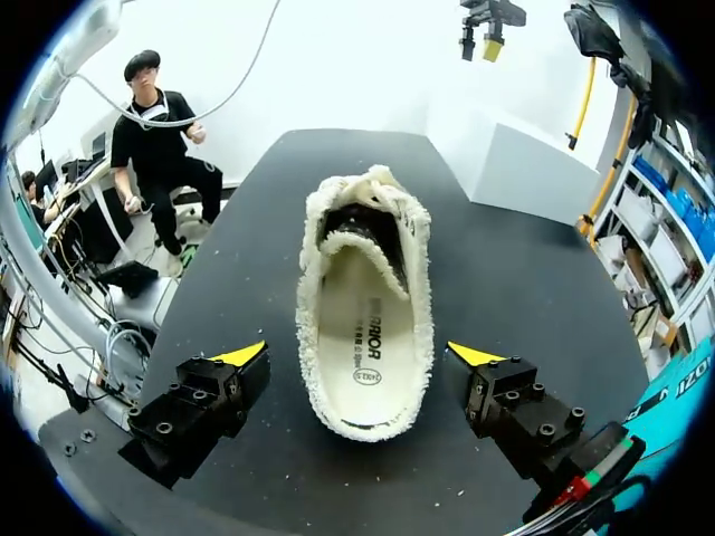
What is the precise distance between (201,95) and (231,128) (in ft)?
1.20

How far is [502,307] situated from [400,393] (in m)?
0.15

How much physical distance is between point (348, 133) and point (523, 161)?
434 millimetres

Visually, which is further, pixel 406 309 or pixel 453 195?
pixel 453 195

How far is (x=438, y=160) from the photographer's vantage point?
45.8 centimetres

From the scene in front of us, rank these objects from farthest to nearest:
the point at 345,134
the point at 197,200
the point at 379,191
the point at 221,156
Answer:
the point at 197,200 → the point at 221,156 → the point at 345,134 → the point at 379,191

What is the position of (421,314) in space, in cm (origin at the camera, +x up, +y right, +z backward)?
(-2.9, 3.7, -13.4)

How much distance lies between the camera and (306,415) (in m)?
0.14

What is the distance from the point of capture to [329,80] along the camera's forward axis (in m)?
1.08

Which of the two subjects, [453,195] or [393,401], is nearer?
[393,401]

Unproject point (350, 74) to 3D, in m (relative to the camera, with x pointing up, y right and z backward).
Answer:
(1.130, -0.054, -1.051)

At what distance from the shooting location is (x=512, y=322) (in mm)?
198

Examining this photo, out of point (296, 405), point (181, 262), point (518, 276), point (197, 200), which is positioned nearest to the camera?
point (296, 405)

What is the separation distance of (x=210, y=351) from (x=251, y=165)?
1.68m

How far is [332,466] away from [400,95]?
1593 mm

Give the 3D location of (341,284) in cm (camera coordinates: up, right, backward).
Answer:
(-1.4, -1.4, -18.0)

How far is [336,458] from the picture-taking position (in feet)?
0.38

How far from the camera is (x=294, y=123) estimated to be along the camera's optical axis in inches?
50.36

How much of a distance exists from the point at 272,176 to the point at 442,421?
40.6 cm

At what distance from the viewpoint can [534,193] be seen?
0.32m

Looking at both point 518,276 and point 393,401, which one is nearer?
point 393,401

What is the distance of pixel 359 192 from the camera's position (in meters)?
0.19

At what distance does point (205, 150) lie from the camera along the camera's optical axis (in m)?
1.31
